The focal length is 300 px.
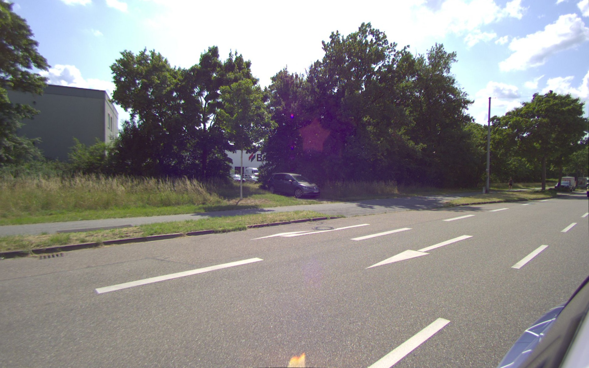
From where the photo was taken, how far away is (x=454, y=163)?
35600mm

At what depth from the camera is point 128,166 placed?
2560 cm

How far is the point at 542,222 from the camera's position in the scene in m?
11.2

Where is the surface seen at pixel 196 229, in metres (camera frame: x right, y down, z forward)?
(-2.75, 1.38, 8.89)

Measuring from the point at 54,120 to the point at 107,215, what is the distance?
81.6 feet

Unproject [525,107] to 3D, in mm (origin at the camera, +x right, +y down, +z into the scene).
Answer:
(28681, -8624, 37274)

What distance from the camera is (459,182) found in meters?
43.0

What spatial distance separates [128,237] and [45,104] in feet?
96.1

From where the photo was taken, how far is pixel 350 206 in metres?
16.5

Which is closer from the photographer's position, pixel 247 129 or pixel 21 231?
pixel 21 231

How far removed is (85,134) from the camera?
2985 cm

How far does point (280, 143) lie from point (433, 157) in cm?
1852

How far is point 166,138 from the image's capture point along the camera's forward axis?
2597 cm

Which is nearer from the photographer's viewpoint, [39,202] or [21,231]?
[21,231]

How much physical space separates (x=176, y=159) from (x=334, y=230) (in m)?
20.4

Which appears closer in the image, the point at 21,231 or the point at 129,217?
the point at 21,231

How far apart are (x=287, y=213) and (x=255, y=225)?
2.34 m

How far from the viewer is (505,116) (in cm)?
3838

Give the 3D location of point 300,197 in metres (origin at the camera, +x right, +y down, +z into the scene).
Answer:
(0.65, 1.06, 20.43)

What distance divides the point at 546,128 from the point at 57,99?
50.2 metres

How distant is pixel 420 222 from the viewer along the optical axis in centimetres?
1114

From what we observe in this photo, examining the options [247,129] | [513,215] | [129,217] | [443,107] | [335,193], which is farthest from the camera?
[443,107]

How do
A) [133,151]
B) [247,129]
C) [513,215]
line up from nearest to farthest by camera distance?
[513,215]
[247,129]
[133,151]
